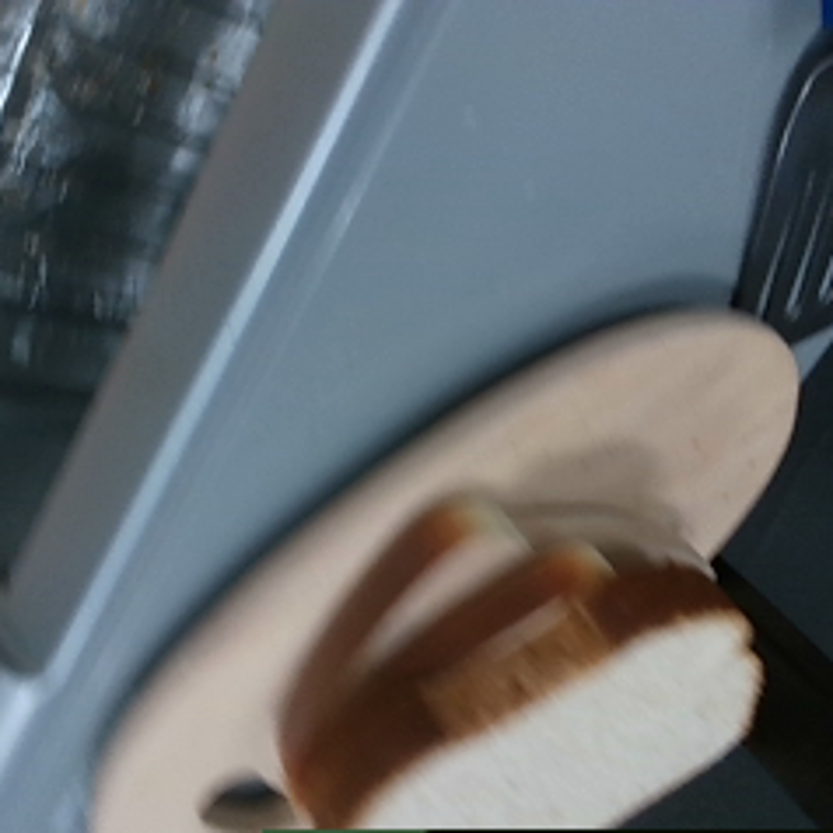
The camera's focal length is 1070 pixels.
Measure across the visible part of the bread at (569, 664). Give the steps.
Physical size ≈ 10.2 cm
Opposite edges: (309, 664), (757, 664)
Size in the image = 757 - 309 = 448 px
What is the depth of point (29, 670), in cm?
23.1
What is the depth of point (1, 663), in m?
0.232
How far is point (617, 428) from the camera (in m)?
0.240
